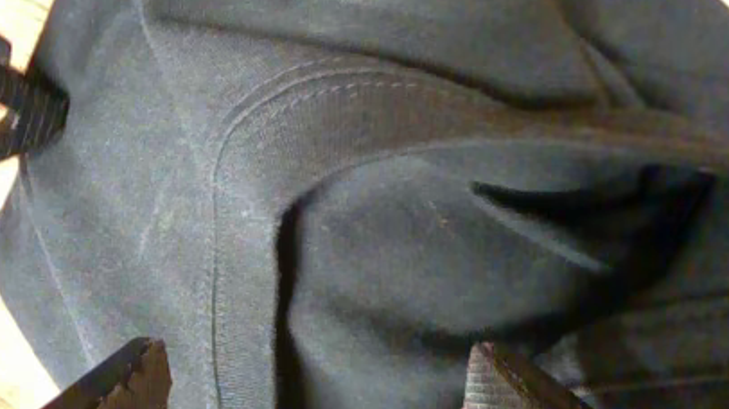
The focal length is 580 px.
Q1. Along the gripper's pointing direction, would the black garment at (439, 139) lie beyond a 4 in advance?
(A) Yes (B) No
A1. (B)

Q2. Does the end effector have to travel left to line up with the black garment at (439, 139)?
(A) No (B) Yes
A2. (A)

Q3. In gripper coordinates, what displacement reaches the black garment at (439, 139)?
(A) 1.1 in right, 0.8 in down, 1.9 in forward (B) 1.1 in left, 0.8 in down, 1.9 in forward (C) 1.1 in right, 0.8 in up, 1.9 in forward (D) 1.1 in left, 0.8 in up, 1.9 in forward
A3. (C)

